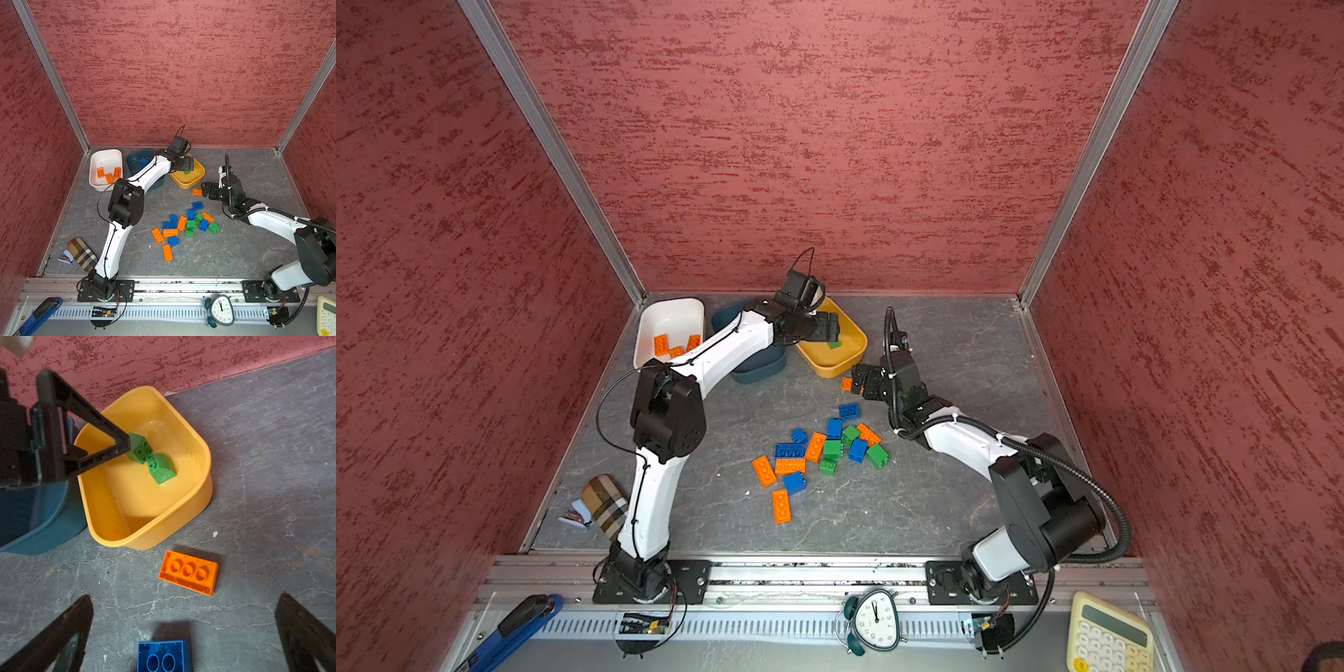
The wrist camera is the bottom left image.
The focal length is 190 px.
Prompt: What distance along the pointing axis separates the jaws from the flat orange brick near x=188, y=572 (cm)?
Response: 9.5 centimetres

